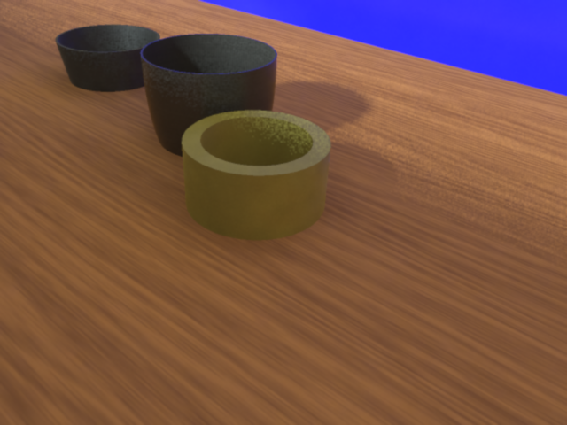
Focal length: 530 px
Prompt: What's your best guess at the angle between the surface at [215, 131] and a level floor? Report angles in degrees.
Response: 90°

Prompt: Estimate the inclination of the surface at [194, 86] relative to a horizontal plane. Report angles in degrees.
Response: 90°

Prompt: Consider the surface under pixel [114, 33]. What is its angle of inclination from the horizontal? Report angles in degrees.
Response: 81°

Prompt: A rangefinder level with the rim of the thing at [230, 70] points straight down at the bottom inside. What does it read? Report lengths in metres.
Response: 0.07 m

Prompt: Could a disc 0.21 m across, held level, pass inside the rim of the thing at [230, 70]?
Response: No

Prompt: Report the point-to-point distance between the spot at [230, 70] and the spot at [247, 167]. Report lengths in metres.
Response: 0.20 m

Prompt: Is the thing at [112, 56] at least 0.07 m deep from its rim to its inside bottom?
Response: No

